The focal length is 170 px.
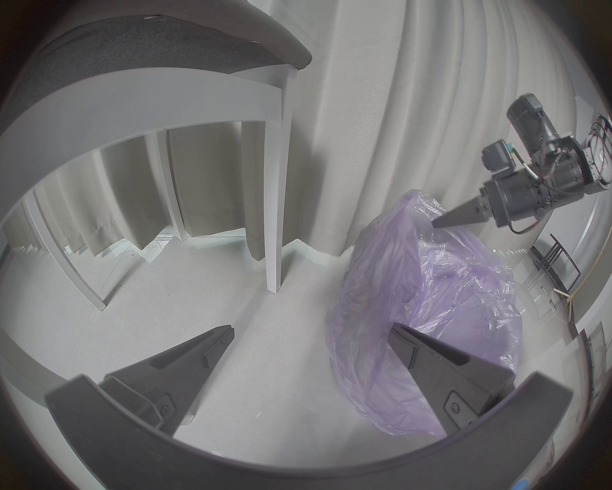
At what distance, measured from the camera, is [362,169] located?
1.073 feet

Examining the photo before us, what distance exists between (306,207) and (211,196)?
0.267 meters

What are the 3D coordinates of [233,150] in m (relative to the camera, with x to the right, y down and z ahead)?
(-0.180, -0.239, 0.363)

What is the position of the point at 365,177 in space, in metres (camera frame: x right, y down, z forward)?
(0.134, -0.148, 0.336)

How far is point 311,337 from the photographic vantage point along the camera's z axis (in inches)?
12.60

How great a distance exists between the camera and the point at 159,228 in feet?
1.399

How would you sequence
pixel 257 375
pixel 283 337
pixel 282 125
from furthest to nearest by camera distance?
pixel 283 337 > pixel 257 375 > pixel 282 125

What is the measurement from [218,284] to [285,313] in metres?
0.187

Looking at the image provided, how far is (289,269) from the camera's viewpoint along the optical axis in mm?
460

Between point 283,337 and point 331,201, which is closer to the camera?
point 283,337

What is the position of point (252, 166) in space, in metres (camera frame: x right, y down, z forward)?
(-0.100, -0.152, 0.292)

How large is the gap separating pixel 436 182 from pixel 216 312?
642 millimetres

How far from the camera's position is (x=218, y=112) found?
0.092m

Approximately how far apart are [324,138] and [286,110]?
198 mm

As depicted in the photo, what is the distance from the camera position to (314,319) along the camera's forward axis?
35.2 cm

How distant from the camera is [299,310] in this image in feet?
1.200

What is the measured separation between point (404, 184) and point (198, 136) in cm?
51.4

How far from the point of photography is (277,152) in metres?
0.191

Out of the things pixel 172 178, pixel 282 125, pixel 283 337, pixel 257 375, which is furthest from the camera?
pixel 172 178

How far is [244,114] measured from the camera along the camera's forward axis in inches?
4.47

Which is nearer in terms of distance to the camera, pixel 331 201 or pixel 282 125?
pixel 282 125

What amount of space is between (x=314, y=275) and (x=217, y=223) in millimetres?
332

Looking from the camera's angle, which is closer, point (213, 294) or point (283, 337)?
point (283, 337)
